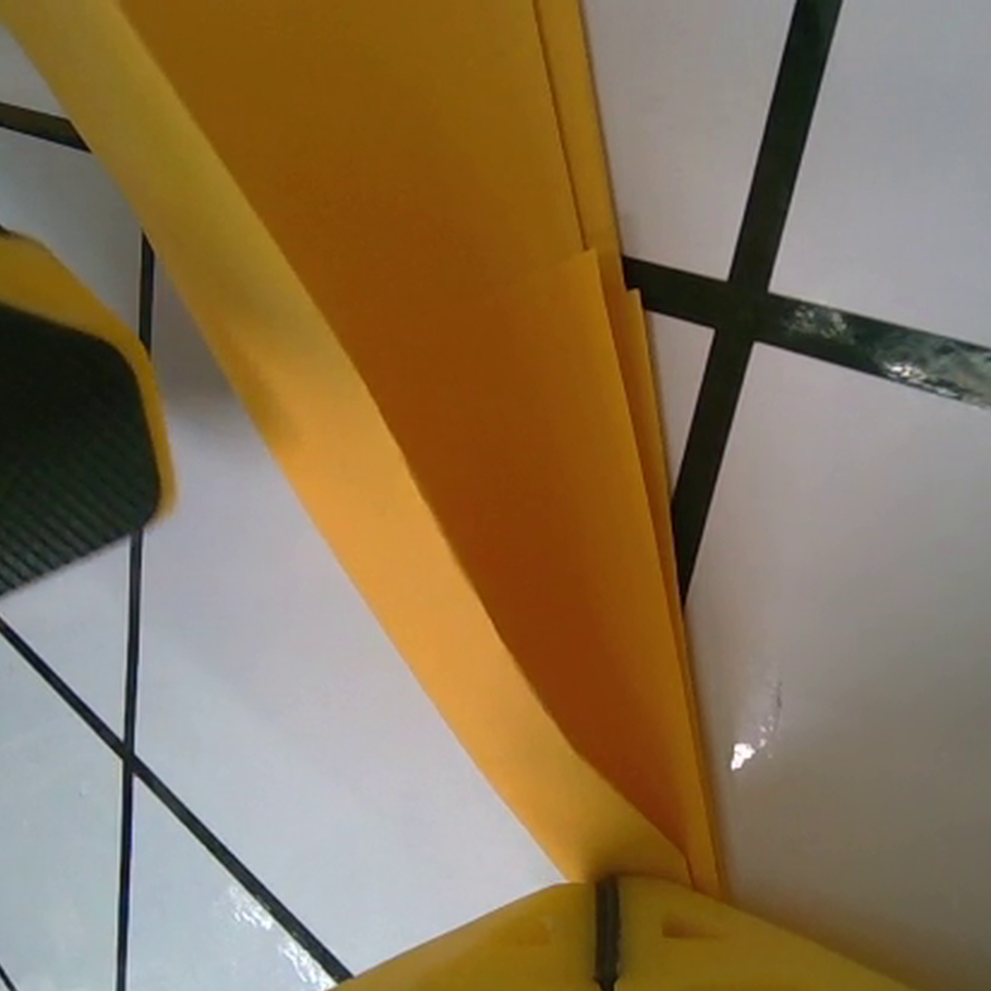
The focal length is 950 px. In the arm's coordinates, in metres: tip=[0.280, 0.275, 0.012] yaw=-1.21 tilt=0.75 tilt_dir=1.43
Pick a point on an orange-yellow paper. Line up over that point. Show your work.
Orange-yellow paper: pixel (363, 181)
Where the gripper would land: (636, 919)
Error right in the image ≈ -0.015 m
Error up in the image ≈ 0.072 m
Image right, in the arm's axes = (cos(yaw), sin(yaw)) = (cos(-1.21), sin(-1.21)) = (0.353, -0.936)
Image up, in the arm's axes = (-sin(yaw), cos(yaw)) = (0.936, 0.353)
Move = error right · image right + error up · image up = -0.015 · (0.353, -0.936) + 0.072 · (0.936, 0.353) = (0.062, 0.039) m
Goal = tip + move = (0.280, 0.275) + (0.062, 0.039) = (0.342, 0.314) m
Length of the move = √(0.062² + 0.039²) = 0.073 m
Lined up before moving (within 0.02 m)? 0.073 ≥ 0.02, so no
